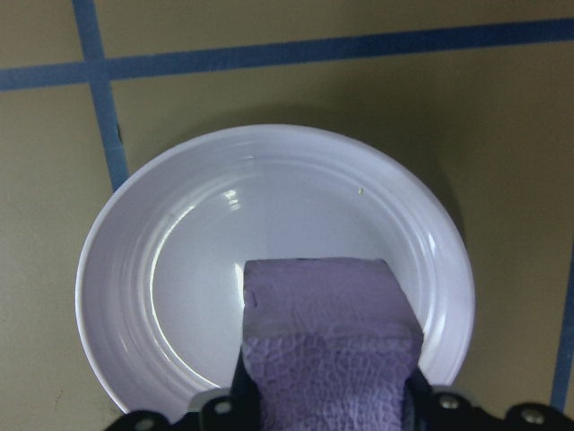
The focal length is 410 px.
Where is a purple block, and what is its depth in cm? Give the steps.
Pixel: (334, 334)
Edge pixels: (242, 344), (421, 344)
Size in pixels = 421 - 242 = 179 px
Physical size ≈ 5.6 cm
Distance from the camera = focal length × physical size / size in pixels = 410 × 5.6 / 179 = 12.8 cm
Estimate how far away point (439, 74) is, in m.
0.20
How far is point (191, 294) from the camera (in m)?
0.23
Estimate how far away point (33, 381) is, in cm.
25.2
